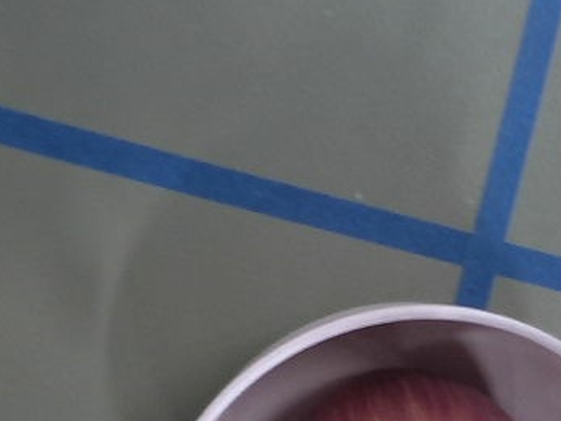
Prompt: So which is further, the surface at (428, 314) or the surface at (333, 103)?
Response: The surface at (333, 103)

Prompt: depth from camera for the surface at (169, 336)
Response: 21.6 cm

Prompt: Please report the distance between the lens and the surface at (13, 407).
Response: 21.6 cm

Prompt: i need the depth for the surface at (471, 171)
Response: 21.3 cm

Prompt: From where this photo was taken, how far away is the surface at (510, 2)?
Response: 20.8 cm

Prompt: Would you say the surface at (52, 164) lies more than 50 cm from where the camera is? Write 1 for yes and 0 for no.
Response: 0

